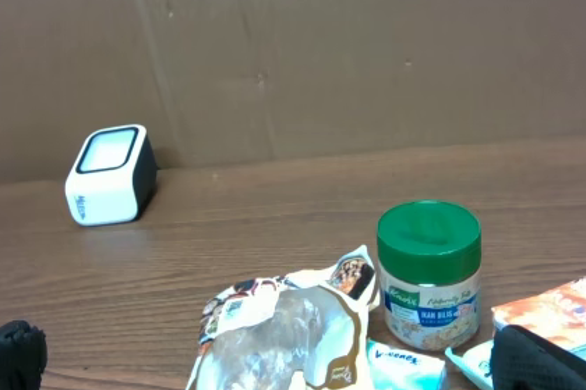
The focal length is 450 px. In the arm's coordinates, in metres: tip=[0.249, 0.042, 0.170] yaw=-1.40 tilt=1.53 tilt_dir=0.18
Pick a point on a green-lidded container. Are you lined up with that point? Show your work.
Green-lidded container: at (427, 229)
Where the gripper would land if it went straight down: below the picture
Error right in the picture ≈ 0.080 m
Error up in the picture ≈ 0.180 m
Picture right, in the arm's axes = (cos(yaw), sin(yaw)) = (cos(-1.40), sin(-1.40)) = (0.170, -0.985)
Picture up, in the arm's axes = (-sin(yaw), cos(yaw)) = (0.985, 0.170)
Move = error right * picture right + error up * picture up = 0.080 * (0.170, -0.985) + 0.180 * (0.985, 0.170) = (0.191, -0.048) m
Goal = tip + move = (0.249, 0.042) + (0.191, -0.048) = (0.440, -0.006) m
Distance to move = sqrt(0.191^2 + (-0.048)^2) = 0.197 m
Lined up (within 0.02 m)? 0.197 >= 0.02, so no
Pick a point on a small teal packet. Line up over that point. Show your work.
Small teal packet: at (409, 375)
Where the gripper would land if it went straight down: below the picture
Error right in the picture ≈ 0.050 m
Error up in the picture ≈ 0.114 m
Picture right, in the arm's axes = (cos(yaw), sin(yaw)) = (cos(-1.40), sin(-1.40)) = (0.170, -0.985)
Picture up, in the arm's axes = (-sin(yaw), cos(yaw)) = (0.985, 0.170)
Move = error right * picture right + error up * picture up = 0.050 * (0.170, -0.985) + 0.114 * (0.985, 0.170) = (0.121, -0.030) m
Goal = tip + move = (0.249, 0.042) + (0.121, -0.030) = (0.370, 0.012) m
Distance to move = sqrt(0.121^2 + (-0.030)^2) = 0.125 m
Lined up before moving (within 0.02 m)? 0.125 >= 0.02, so no
